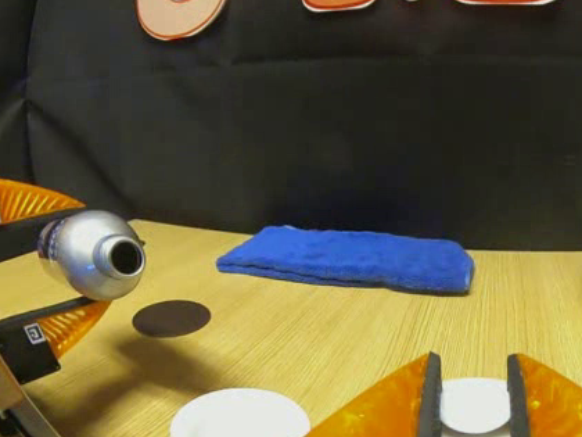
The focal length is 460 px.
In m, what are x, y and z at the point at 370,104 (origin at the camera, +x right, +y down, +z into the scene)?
(0.115, -0.193, 0.641)

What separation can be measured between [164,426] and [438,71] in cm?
59.2

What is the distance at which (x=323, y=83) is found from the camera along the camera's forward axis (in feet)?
2.185

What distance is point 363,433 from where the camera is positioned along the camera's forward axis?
10.7cm

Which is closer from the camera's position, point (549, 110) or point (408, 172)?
point (549, 110)

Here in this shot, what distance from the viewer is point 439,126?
59.8 cm

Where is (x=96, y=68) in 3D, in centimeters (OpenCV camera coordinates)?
(-50.2, -36.1, 94.3)

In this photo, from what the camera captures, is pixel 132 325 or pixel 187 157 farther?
pixel 187 157

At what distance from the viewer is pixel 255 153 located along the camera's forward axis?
2.548 ft

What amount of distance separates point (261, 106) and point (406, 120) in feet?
0.840

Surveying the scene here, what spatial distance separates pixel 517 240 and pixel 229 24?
634mm

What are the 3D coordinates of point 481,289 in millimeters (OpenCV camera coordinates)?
(240, 110, 532)

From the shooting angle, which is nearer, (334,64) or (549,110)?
(549,110)

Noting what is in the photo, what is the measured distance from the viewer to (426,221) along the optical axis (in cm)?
67.2

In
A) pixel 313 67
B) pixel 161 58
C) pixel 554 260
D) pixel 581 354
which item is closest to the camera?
pixel 581 354

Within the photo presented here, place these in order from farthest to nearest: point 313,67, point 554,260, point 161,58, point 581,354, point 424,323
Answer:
point 161,58 → point 313,67 → point 554,260 → point 424,323 → point 581,354

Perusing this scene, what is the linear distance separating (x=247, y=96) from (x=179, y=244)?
327mm

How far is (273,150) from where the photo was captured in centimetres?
75.6

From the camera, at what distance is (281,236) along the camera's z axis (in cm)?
75.8

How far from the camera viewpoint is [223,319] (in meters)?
0.540

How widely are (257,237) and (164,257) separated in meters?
0.176

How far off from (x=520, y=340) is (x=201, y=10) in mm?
775

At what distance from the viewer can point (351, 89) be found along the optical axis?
2.124 feet
